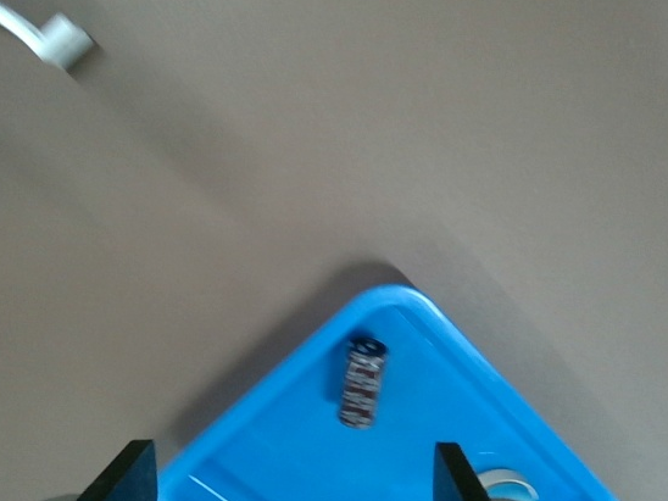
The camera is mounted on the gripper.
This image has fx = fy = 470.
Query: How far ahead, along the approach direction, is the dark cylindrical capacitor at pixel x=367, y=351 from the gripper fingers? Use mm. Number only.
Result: 170
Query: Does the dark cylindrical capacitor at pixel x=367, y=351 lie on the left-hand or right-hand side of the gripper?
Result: right
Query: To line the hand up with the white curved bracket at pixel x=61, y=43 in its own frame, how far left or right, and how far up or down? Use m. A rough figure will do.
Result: 0.13 left and 0.19 up
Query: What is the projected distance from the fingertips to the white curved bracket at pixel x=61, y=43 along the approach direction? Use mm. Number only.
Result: 103
